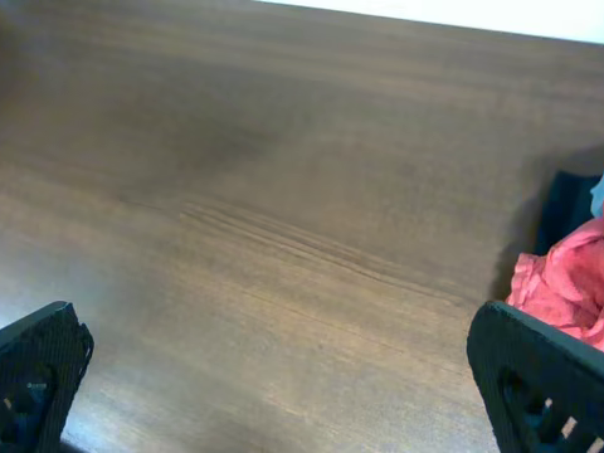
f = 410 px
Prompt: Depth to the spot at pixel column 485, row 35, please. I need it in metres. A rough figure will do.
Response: Somewhere near 0.62 metres.

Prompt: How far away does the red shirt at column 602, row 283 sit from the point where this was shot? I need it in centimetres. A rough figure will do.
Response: Estimated at 40 centimetres.

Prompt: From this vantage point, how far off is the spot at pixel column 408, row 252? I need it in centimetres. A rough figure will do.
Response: Estimated at 52 centimetres.

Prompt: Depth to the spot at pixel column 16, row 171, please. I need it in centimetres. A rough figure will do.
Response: That's 65 centimetres.

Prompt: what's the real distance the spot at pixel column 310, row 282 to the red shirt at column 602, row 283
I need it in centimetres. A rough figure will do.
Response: About 30 centimetres apart.

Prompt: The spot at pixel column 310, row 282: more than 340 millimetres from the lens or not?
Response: yes

